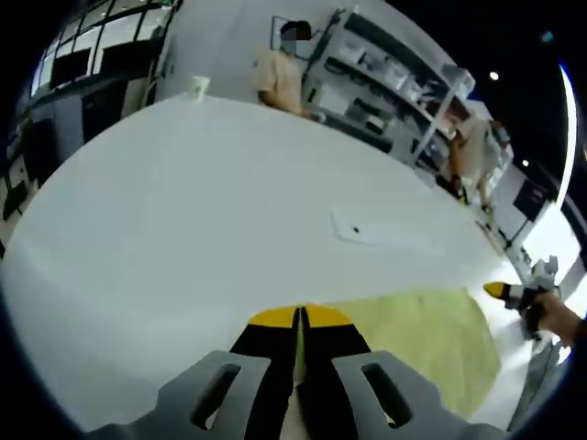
In terms of distance to the camera, between the spot at (355, 140) and the spot at (348, 96) the larger belongs to the spot at (348, 96).
The spot at (390, 102) is at a depth of 85.1 inches.
The depth of the spot at (268, 318) is 3.6 inches.
The camera is separated from the spot at (179, 98) by 18.6 inches.
Of the spot at (161, 202) and the spot at (283, 82), the camera is farther from the spot at (283, 82).
The actual distance between the spot at (283, 82) and the spot at (348, 96) is close to 56.5 inches.
